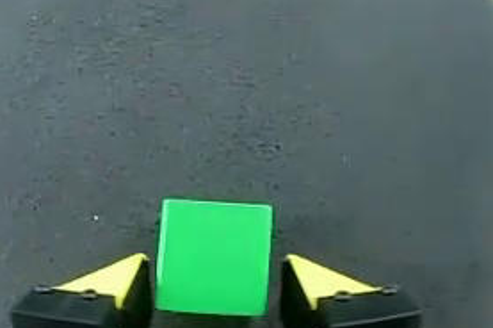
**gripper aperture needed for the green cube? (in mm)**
30mm

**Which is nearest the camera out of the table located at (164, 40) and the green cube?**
the green cube

